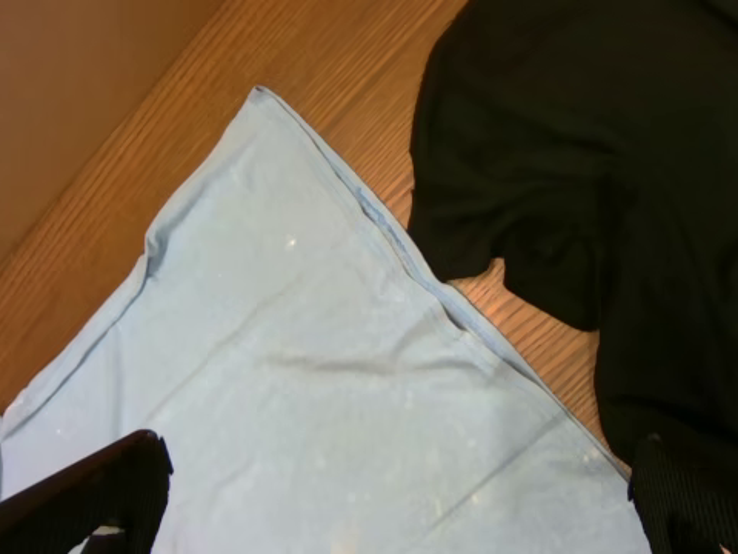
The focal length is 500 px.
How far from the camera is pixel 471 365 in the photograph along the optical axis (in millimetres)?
379

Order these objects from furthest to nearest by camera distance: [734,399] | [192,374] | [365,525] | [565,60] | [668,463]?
1. [192,374]
2. [365,525]
3. [565,60]
4. [734,399]
5. [668,463]

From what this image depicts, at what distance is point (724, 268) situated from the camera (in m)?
0.321

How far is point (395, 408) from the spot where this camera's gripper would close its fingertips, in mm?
308

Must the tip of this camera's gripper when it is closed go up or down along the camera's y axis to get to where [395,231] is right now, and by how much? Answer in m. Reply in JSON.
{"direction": "up", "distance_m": 0.071}

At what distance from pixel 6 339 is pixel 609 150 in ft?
1.919

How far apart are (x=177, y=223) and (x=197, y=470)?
8.64 inches

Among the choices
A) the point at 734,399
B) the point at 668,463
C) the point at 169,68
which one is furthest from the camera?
the point at 169,68

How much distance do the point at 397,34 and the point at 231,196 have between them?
20.1cm

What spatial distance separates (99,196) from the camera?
502mm

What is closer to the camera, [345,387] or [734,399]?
[734,399]

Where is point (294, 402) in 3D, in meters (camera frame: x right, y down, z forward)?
(-0.062, 0.105, 0.421)

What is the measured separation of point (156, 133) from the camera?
48.8 centimetres

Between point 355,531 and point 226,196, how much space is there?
30.4 cm

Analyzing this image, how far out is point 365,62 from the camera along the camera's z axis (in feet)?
1.404

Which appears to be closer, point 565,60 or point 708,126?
point 708,126

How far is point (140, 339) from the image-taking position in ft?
1.550

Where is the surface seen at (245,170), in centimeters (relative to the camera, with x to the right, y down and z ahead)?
(-11.0, -9.5, 45.2)

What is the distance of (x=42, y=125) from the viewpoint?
1.462 feet

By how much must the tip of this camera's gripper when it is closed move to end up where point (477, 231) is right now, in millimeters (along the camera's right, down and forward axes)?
(76, -69, 277)

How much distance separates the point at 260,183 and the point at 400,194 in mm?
128

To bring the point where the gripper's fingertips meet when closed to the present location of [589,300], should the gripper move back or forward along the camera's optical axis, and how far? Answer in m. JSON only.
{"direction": "forward", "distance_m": 0.252}

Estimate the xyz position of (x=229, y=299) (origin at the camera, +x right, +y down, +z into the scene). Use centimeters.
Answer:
(-12.2, 2.0, 44.7)

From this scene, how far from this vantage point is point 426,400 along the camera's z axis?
388mm

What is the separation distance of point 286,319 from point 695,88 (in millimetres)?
357

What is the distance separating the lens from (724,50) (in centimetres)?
33.3

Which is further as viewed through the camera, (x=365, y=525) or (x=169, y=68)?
(x=169, y=68)
